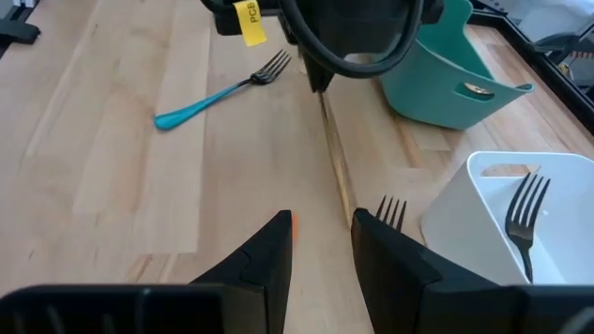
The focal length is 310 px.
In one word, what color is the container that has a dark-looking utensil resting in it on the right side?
White
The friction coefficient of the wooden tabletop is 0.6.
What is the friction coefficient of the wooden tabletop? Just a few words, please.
It is 0.6
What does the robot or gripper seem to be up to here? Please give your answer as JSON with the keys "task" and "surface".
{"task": "sorting or picking up utensils", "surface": "wooden table"}
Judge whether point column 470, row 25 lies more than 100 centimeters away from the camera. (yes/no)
no
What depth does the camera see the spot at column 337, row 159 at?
~30.8 centimeters
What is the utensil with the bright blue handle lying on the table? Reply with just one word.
Fork
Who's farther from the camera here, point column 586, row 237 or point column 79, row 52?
point column 79, row 52
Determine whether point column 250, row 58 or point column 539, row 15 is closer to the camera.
point column 250, row 58
